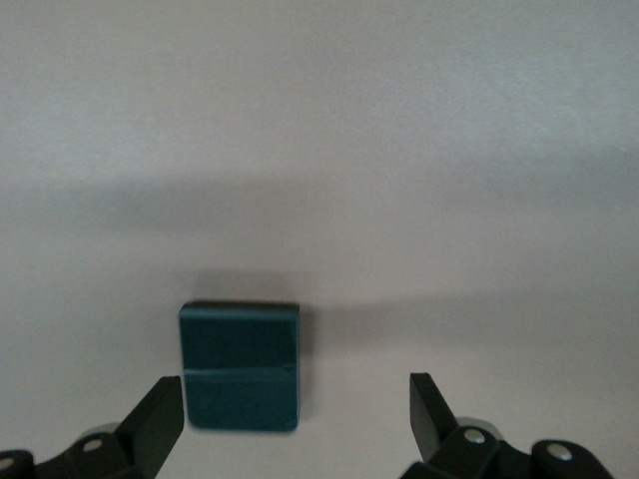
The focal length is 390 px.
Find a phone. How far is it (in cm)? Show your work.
Location: (241, 365)
Edge pixels: (239, 302), (239, 430)
Span in the image = 430 - 302 = 128 px
Actual span: about 8.0 cm
Distance = focal length * actual span / span in the image = 390 * 8.0 / 128 = 24.4 cm
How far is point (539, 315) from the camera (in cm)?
23.4
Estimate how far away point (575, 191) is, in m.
0.22
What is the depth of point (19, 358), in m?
0.25
